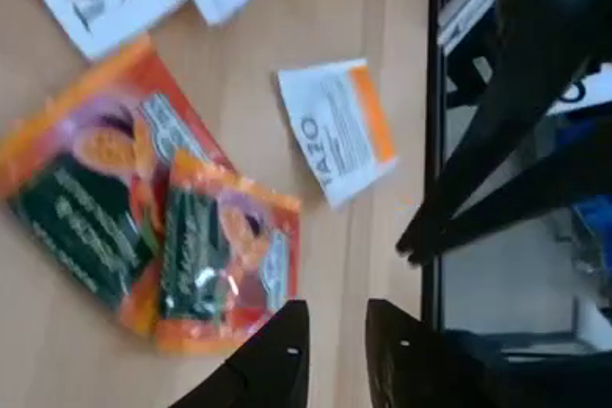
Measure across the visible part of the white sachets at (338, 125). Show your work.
Physical span ≈ 6.6 cm
Edges: (318, 65), (360, 190)
Apparent span = √((360 − 318)² + (190 − 65)²) = 132 px
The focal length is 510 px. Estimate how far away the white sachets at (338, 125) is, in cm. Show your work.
Depth = focal length × physical span ÷ apparent span = 510 × 6.6 ÷ 132 = 25.5 cm
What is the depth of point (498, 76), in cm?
12.8
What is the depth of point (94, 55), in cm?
15.2
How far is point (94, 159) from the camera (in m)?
0.145
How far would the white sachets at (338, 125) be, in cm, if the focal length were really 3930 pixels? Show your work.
Depth = focal length × physical span ÷ apparent span = 3930 × 6.6 ÷ 132 = 196.5 cm
